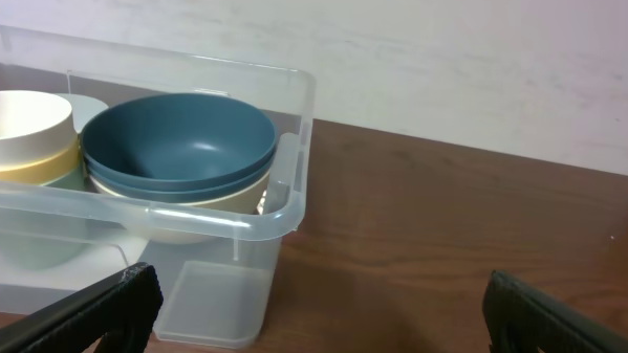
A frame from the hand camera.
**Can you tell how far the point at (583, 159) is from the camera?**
577 mm

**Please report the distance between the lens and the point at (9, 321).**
239 mm

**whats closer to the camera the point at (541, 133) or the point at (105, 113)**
The point at (105, 113)

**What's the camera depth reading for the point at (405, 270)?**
333 mm

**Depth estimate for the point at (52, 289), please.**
260 mm

